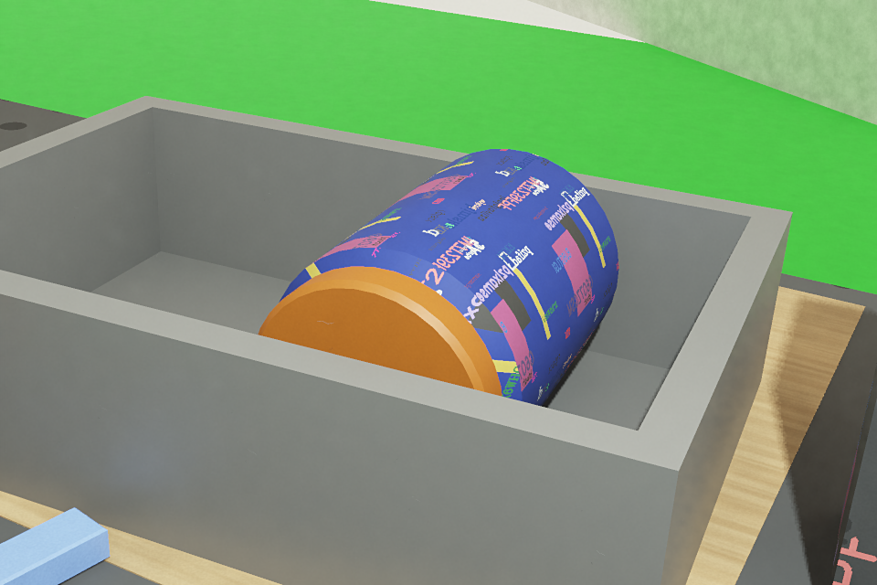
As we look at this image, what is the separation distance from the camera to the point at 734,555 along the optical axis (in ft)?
1.243

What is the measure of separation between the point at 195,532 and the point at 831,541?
207 millimetres

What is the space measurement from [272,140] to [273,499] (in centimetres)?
22.0

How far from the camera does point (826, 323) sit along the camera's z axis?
0.539 metres

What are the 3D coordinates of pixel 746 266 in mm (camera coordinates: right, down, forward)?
(106, -9, 403)

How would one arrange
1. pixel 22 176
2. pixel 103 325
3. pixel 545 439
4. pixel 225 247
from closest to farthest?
pixel 545 439
pixel 103 325
pixel 22 176
pixel 225 247

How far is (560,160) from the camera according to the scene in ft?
11.504

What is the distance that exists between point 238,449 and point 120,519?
6.0 centimetres

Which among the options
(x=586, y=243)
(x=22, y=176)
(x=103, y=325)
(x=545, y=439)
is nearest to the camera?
(x=545, y=439)

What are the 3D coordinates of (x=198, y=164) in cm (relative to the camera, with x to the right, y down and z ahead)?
(-11.1, -5.9, 54.1)

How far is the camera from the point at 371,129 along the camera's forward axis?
3696 mm

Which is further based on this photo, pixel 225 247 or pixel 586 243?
pixel 225 247

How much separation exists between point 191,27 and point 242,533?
15.513 feet

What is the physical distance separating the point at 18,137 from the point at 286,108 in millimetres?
3184

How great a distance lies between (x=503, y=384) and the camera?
0.356 meters

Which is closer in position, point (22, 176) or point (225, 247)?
point (22, 176)

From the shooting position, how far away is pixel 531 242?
39.4 centimetres

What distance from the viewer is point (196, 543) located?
363 millimetres

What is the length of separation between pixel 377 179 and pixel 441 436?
21.6 centimetres

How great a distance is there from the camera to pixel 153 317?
34.7 centimetres

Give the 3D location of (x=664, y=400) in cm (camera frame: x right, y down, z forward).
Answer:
(6.1, 2.9, 31.7)

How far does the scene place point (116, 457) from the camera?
36.3 centimetres
